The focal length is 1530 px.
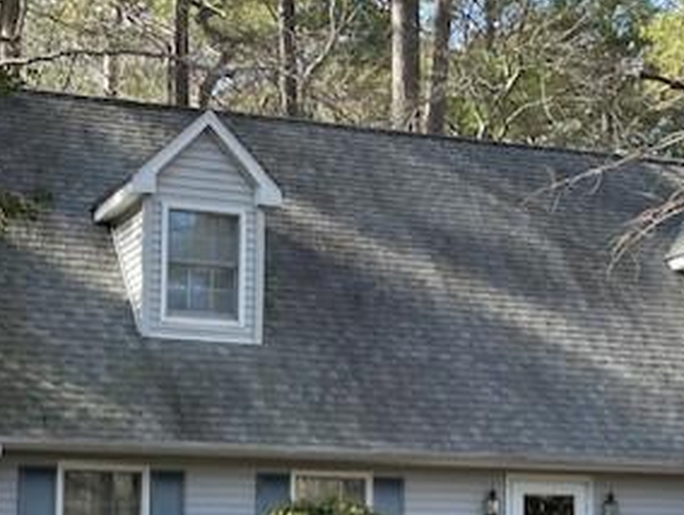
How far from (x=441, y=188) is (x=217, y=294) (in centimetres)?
406

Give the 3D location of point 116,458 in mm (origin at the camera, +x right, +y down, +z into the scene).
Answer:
(-2024, 1819, 13960)

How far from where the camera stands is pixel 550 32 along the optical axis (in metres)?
28.2

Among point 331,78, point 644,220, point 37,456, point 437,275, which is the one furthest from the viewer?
point 331,78

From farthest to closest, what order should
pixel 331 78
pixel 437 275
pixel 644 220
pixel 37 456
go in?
1. pixel 331 78
2. pixel 437 275
3. pixel 37 456
4. pixel 644 220

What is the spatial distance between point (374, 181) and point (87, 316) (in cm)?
454

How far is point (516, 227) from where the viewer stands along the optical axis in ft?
59.7

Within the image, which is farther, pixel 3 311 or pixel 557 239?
pixel 557 239

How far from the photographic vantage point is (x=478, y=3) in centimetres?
2967

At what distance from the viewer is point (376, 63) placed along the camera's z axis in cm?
2979

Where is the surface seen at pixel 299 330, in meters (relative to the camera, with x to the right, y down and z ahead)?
(-0.43, 0.75, 15.67)

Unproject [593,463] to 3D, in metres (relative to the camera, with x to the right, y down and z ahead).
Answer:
(2.50, 2.05, 15.00)

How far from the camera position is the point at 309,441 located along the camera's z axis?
14266 mm

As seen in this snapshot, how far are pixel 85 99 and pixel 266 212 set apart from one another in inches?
96.3

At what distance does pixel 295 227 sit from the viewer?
17022mm

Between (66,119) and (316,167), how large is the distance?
285cm

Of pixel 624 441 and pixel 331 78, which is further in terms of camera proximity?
pixel 331 78

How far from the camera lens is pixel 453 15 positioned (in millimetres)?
29221

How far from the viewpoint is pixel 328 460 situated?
1442 centimetres

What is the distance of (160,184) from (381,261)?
114 inches

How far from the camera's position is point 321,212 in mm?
17400

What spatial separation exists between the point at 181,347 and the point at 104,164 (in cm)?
286

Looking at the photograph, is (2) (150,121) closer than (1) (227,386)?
No
